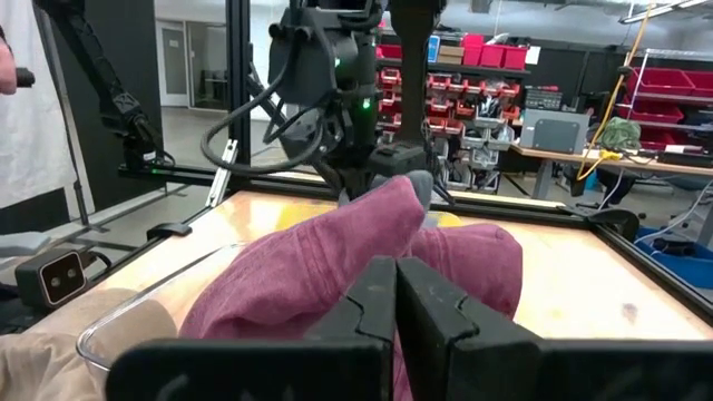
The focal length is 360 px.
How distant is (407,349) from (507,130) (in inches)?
87.89

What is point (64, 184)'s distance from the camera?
2135mm

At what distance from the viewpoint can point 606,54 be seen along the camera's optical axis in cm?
339.3

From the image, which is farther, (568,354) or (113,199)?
(113,199)

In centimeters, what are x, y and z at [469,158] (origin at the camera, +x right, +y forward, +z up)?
(66.7, 215.2, 25.7)

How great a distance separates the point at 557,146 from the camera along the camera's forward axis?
2006mm

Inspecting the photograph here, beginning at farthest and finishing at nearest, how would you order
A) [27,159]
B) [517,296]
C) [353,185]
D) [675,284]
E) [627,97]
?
1. [627,97]
2. [27,159]
3. [675,284]
4. [353,185]
5. [517,296]

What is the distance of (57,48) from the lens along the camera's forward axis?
6.566 ft

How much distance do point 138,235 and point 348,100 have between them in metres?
2.351

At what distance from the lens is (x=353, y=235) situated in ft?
0.572

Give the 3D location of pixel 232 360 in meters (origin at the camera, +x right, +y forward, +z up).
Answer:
(-0.012, 0.035, -0.015)

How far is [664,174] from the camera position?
1968 millimetres

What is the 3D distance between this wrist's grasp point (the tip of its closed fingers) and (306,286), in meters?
0.075

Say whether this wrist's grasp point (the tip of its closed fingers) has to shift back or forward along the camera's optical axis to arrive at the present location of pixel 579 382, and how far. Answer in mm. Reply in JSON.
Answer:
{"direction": "back", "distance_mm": 74}

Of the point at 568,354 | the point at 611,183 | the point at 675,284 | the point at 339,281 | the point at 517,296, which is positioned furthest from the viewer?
the point at 611,183

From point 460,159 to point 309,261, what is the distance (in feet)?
7.012

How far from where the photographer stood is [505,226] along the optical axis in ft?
2.244

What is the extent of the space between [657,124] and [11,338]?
4374mm

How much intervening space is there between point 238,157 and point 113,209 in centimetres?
229.1

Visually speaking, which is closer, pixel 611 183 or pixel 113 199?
pixel 113 199

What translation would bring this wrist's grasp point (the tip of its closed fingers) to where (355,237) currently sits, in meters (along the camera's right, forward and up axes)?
(-0.012, 0.064, 0.001)

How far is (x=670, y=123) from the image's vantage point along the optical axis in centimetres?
330.9

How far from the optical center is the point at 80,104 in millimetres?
2170

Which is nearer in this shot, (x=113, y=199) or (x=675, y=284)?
(x=675, y=284)

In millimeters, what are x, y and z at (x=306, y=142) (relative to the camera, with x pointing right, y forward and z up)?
(-51, 355, 59)

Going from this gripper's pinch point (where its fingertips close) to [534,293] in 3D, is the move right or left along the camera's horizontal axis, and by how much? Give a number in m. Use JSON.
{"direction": "right", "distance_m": 0.217}

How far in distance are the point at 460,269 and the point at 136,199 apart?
3048 mm
